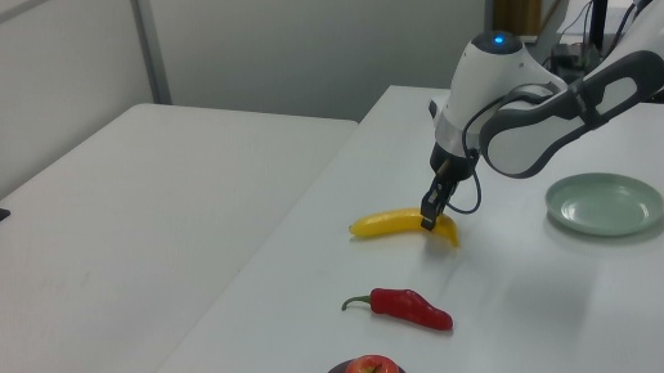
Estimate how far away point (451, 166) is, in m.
1.235
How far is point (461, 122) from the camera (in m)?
1.166
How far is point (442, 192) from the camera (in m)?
1.271
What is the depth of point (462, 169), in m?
1.237
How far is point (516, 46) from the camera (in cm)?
109.2
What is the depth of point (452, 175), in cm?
124.6
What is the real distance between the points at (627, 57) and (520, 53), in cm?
17.5
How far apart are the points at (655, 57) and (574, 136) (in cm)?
13.5
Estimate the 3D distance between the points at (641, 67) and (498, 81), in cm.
21.2
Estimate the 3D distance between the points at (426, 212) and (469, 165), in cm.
11.5
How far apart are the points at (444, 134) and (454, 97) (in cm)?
6.5
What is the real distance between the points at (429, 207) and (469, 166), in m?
0.095
